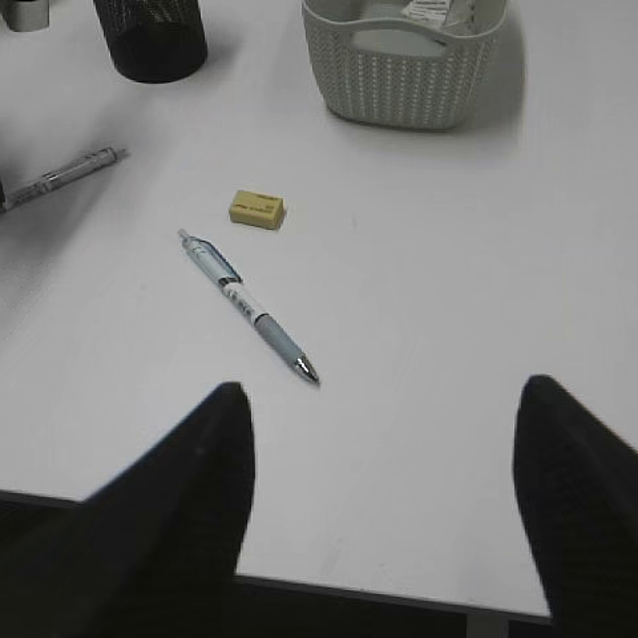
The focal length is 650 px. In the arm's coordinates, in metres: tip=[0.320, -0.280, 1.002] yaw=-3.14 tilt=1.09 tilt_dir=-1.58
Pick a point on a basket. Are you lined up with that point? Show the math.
Basket: pixel (406, 72)
Spot straight below the gripper: below the image
Offset right in the image ≈ 0.023 m
Offset up in the image ≈ 0.351 m
Image right, in the arm's axes = (cos(yaw), sin(yaw)) = (cos(-3.14), sin(-3.14)) = (-1.000, -0.002)
Image up, in the arm's axes = (-sin(yaw), cos(yaw)) = (0.002, -1.000)
Move = offset right × image right + offset up × image up = 0.023 × (-1.000, -0.002) + 0.351 × (0.002, -1.000) = (-0.022, -0.351) m
New position = tip + move = (0.320, -0.280) + (-0.022, -0.351) = (0.298, -0.631) m
Length of the move = √((-0.022)² + (-0.351)²) = 0.352 m
Lined up (within 0.02 m)? 0.352 ≥ 0.02, so no
